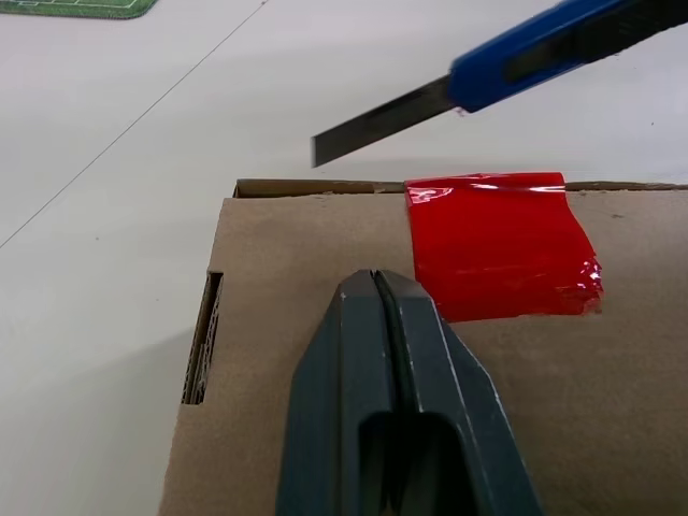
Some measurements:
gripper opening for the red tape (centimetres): 5
